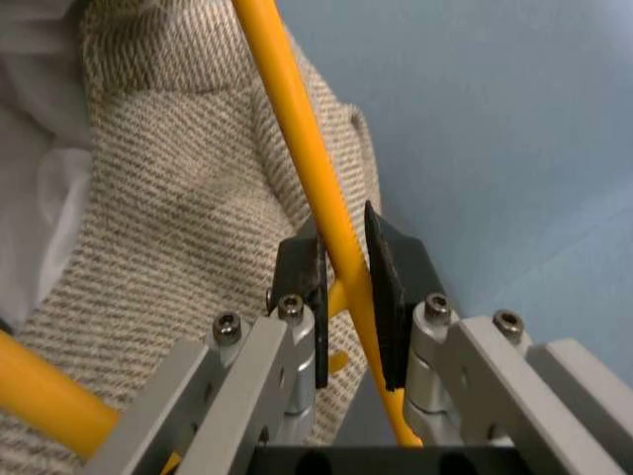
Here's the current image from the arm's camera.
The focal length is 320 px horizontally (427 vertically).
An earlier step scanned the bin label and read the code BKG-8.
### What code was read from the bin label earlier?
The code read from the bin label was BKG-8.

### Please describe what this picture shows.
A two-fingered gripper has its black-tipped jaws around a thin yellow bar, with beige knit fabric and some white cloth on the left and a plain blue-grey surface on the right.

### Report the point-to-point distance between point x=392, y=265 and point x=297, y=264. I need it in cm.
Estimated: 3.1 centimetres.

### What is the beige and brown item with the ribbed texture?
A knit cloth

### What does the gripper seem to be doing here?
Gripping a yellow bar

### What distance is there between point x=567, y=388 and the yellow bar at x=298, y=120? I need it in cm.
Around 8.9 centimetres, point to point.

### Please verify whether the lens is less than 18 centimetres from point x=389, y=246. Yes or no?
yes

